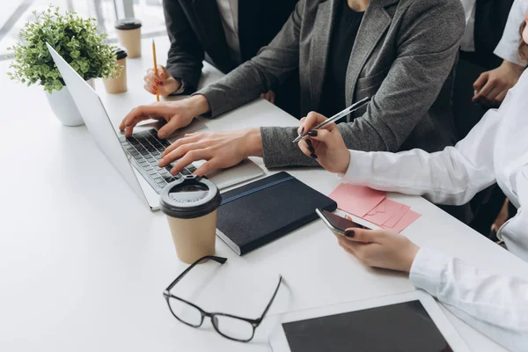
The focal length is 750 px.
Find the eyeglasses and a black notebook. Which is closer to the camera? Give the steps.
Eyeglasses: pixel (217, 319), depth ≈ 97.0 cm
Black notebook: pixel (267, 211), depth ≈ 112.9 cm
Compare the depths: 97.0 < 112.9
Closer: eyeglasses
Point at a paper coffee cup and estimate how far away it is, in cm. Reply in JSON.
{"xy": [192, 216], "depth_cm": 99.8}
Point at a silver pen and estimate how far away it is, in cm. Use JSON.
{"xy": [337, 116], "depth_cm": 117.0}
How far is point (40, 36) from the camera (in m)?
1.334
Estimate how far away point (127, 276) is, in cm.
103.7
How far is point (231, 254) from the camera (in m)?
1.074
